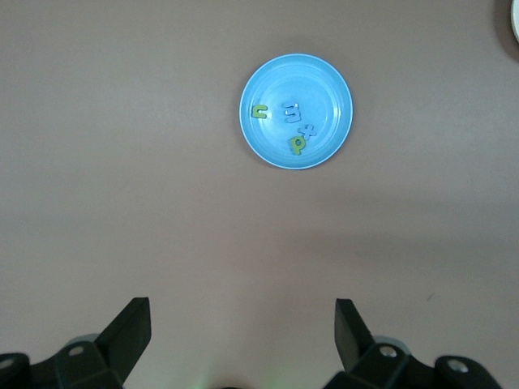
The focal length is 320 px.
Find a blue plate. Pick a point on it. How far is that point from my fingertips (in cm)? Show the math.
Where the fingertips would meet: pixel (242, 316), depth ~ 16.4 cm
Blue plate: pixel (296, 105), depth ~ 56.9 cm
Forward = object depth - fingertip depth = 56.9 - 16.4 = 40.5 cm
Right of the fingertips ~ 7.2 cm
Down from the fingertips ~ -22.9 cm
Total distance = sqrt(forward**2 + right**2 + down**2) = sqrt(40.5**2 + 7.2**2 + (-22.9)**2) = 47.1 cm
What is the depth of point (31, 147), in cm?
60.4
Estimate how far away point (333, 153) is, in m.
0.564
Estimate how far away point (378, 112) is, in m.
0.573
